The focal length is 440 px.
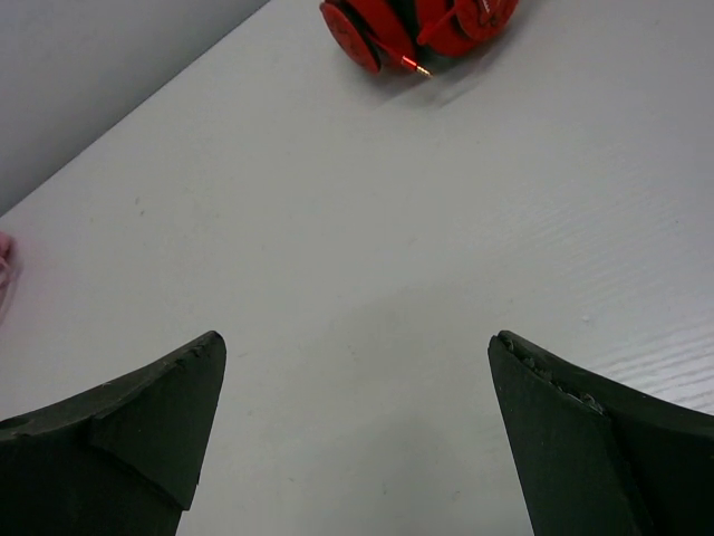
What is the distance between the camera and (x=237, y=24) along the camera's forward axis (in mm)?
592

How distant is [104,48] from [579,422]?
2.378 ft

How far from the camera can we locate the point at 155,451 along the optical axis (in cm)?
9.7

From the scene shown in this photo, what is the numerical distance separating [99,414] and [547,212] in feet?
0.761

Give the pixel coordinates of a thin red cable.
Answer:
[405, 60]

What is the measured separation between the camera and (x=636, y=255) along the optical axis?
21.3 cm

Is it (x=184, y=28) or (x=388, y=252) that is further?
(x=184, y=28)

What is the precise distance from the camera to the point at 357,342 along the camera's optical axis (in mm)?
275

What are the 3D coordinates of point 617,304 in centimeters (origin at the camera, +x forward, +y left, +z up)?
(21.0, -12.3, -1.6)

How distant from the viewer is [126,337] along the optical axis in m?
0.404

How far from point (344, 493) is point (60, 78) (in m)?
0.689

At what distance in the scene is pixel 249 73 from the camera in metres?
0.471

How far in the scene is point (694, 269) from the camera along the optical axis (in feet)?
0.652

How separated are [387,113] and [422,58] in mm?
52

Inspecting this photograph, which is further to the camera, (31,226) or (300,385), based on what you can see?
(31,226)

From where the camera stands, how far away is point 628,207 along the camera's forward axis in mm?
223

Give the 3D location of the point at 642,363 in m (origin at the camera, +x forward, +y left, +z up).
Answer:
(0.195, -0.126, -0.041)

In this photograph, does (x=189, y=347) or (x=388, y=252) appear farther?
(x=388, y=252)
